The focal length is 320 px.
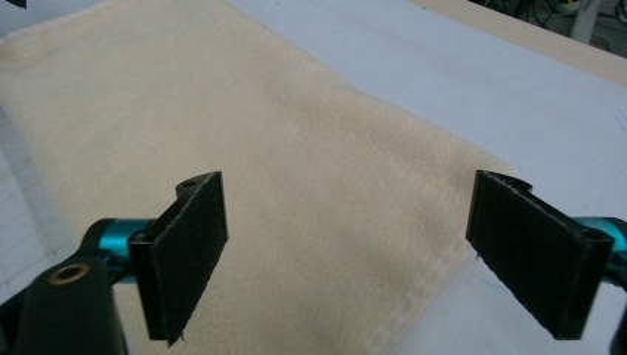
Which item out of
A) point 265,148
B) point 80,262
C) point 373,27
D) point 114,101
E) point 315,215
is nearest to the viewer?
point 80,262

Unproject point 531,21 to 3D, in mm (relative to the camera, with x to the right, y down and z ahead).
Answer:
(927, -660, 1352)

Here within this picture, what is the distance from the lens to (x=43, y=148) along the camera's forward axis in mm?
224

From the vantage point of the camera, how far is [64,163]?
0.707 feet

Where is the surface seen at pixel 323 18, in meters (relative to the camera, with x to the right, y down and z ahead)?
(0.010, -0.153, 0.310)

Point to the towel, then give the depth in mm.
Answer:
(221, 133), 226 mm

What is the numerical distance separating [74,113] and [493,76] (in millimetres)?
324

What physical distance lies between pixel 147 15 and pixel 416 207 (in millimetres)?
295

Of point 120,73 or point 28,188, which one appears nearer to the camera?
point 28,188

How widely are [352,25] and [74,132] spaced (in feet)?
0.808

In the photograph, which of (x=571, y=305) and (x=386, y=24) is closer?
(x=571, y=305)

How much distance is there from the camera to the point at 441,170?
0.196 meters

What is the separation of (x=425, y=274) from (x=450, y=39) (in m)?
0.218

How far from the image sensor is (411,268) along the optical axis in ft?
0.542

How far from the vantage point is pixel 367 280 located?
0.535 ft

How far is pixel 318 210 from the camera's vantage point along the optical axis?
18.7 centimetres

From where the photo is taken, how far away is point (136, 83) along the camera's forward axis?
0.847 ft

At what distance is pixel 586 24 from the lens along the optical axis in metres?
1.266
